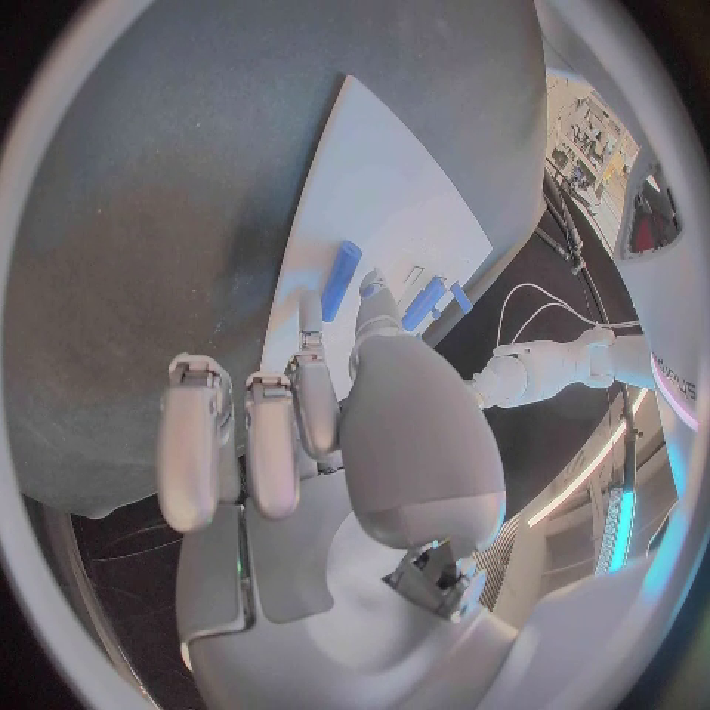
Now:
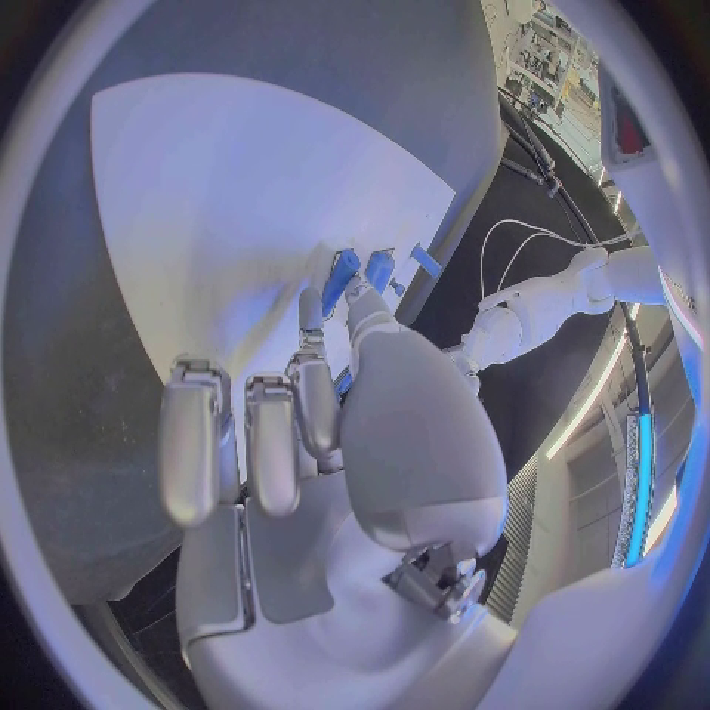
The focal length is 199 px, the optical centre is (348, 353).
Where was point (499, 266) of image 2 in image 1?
[516, 323]
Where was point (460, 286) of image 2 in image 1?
[478, 331]
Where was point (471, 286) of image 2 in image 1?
[489, 333]
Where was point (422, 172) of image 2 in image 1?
[476, 226]
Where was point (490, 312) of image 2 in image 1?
[502, 359]
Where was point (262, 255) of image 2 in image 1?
[378, 244]
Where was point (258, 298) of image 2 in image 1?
[362, 272]
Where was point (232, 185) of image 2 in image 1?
[387, 193]
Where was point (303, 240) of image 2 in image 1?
[401, 246]
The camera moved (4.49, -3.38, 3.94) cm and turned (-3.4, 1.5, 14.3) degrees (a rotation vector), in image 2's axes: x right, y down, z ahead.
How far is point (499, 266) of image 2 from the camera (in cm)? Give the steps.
In image 1: (516, 323)
Lens distortion: too large to triangulate
Depth by eye: about 54.9 cm
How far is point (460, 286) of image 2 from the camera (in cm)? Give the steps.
In image 1: (478, 331)
Lens distortion: too large to triangulate
Depth by eye: about 64.8 cm
